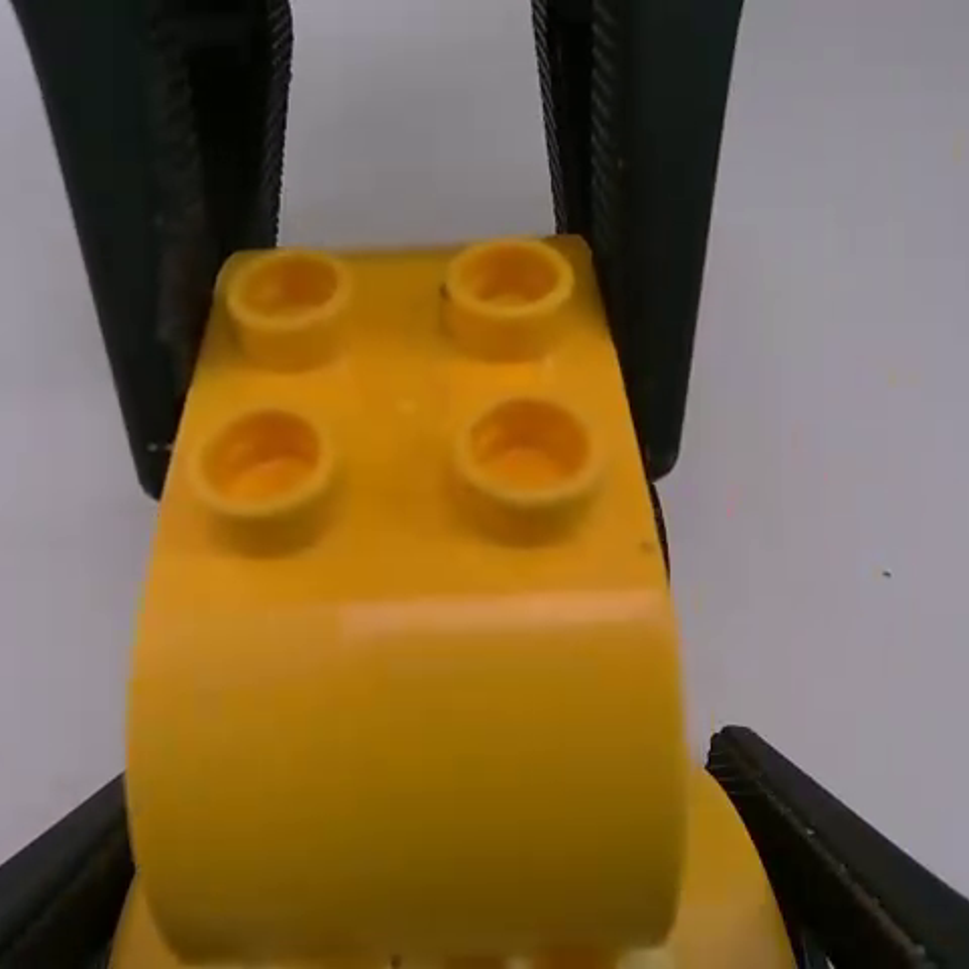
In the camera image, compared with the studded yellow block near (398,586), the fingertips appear lower.
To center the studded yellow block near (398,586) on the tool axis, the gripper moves 0 cm left and 5 cm up.
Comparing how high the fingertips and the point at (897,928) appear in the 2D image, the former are higher.
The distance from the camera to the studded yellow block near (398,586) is 5 cm.
